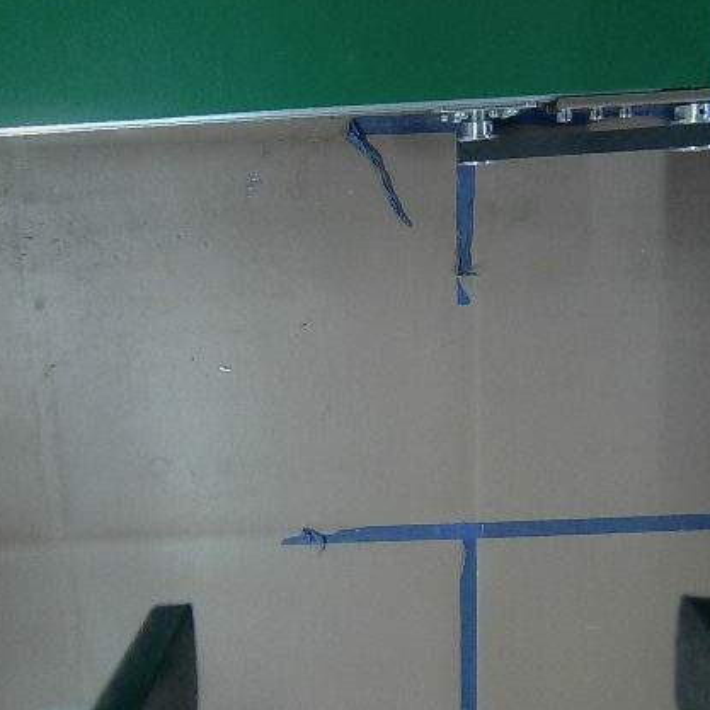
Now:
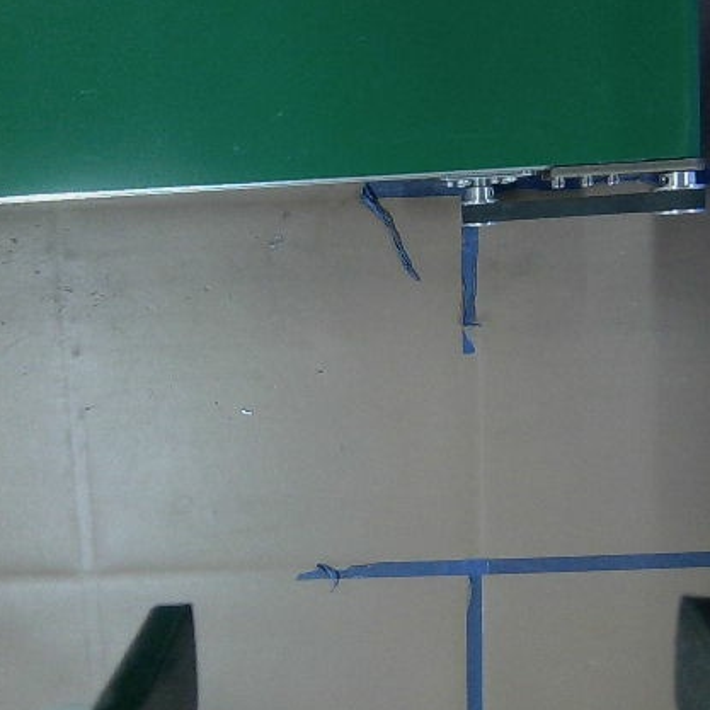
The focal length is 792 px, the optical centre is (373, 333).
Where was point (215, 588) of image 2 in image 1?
[195, 553]
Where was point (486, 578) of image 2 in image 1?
[480, 542]
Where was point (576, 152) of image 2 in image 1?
[584, 81]
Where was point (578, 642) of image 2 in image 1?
[576, 607]
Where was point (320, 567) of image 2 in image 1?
[307, 532]
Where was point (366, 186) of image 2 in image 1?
[353, 121]
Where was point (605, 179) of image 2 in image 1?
[616, 112]
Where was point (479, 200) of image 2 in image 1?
[477, 135]
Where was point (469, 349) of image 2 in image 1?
[464, 300]
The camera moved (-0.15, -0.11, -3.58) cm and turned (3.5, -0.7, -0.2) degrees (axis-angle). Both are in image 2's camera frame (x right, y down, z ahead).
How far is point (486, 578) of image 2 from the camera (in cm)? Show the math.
In image 1: (480, 542)
Lens distortion: small
With the camera's turn undone = (480, 542) rotated by (-3.5, 0.7, 0.2) degrees = (491, 595)
Parallax in y = 595 - 578 = 17 px
Pixels from centre = 595 - 333 = 262 px
Depth = (focal length · move down - pixels from centre · move ahead) / parallax = (792 · (-0.11) - 262 · (-3.58)) / 17 = (-87.12 - (-937.96)) / 17 = 850.84 / 17 = 50.0 cm
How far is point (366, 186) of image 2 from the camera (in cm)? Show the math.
In image 1: (353, 121)
Lens distortion: small
With the camera's turn undone = (353, 121) rotated by (-3.5, 0.7, 0.2) degrees = (364, 172)
Parallax in y = 172 - 186 = -14 px
Pixels from centre = 172 - 333 = -161 px
Depth = (focal length · move down - pixels from centre · move ahead) / parallax = (792 · (-0.11) - (-161) · (-3.58)) / (-14) = (-87.12 - 576.38) / (-14) = -663.5 / (-14) = 47.4 cm
